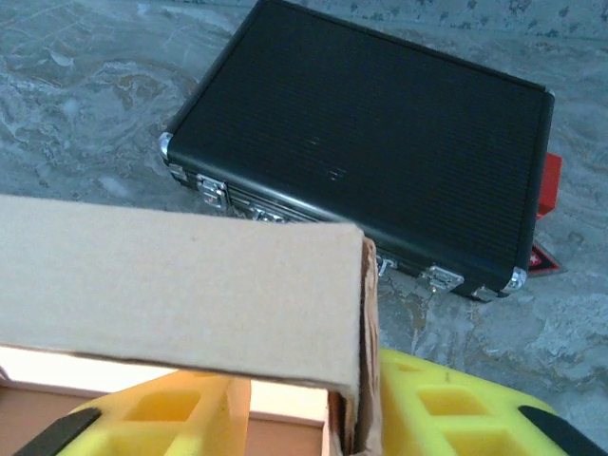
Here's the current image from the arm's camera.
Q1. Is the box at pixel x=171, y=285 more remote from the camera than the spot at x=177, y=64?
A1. no

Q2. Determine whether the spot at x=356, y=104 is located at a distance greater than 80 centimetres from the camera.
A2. no

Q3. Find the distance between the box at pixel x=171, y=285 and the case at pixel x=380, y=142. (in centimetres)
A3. ~26.1 centimetres

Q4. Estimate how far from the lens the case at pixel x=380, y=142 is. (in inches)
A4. ~11.8 inches

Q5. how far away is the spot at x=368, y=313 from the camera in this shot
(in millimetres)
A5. ~70 millimetres

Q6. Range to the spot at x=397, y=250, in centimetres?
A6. ~27.6 centimetres

